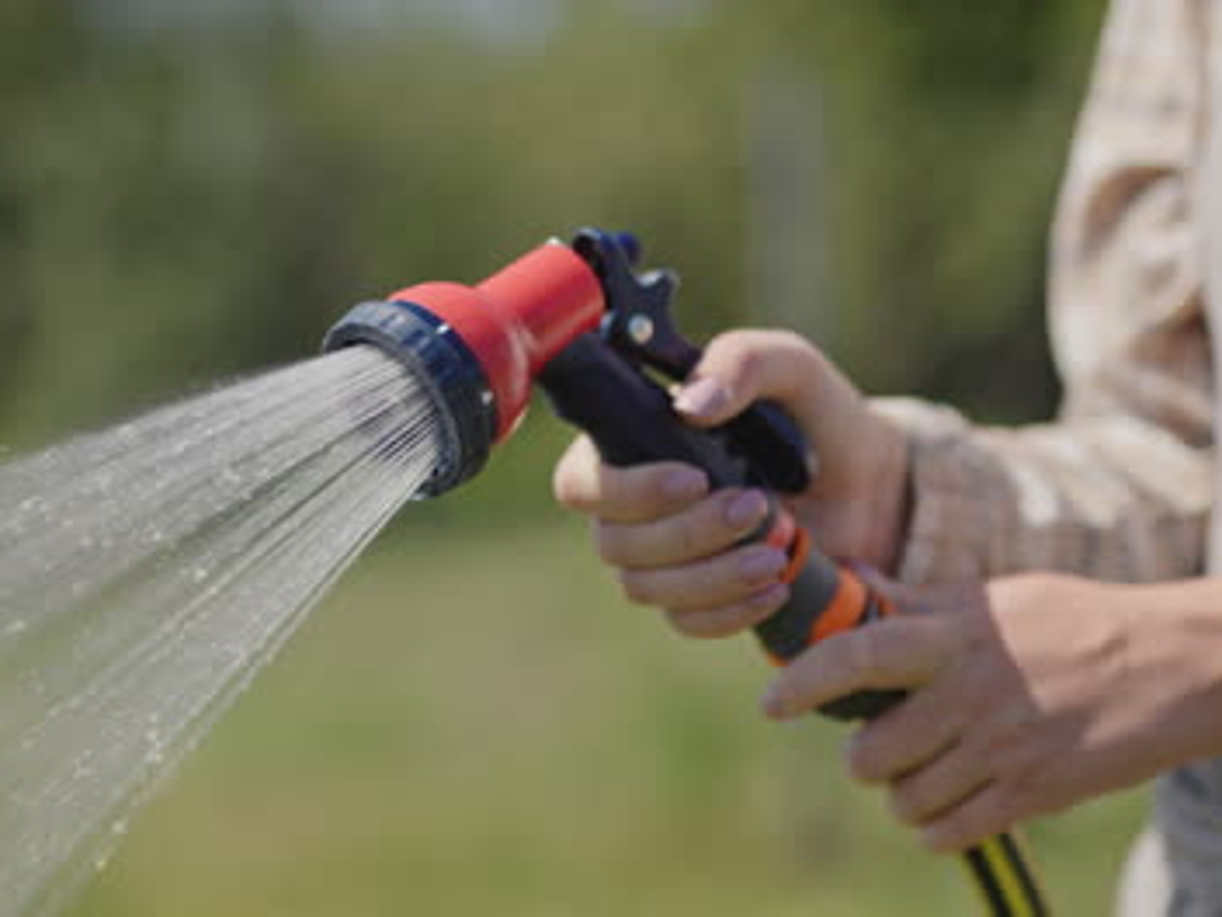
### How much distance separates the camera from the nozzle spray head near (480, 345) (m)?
approx. 0.742m

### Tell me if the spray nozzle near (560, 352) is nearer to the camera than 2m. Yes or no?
yes

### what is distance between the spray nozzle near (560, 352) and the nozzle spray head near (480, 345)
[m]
approx. 0.060m

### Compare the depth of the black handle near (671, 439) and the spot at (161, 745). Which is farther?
the black handle near (671, 439)

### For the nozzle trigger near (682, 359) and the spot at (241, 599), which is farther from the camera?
the nozzle trigger near (682, 359)

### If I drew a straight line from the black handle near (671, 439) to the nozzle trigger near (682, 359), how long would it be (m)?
approx. 0.035m

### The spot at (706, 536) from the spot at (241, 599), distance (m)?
approx. 0.164m

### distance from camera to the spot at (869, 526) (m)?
approx. 0.940m

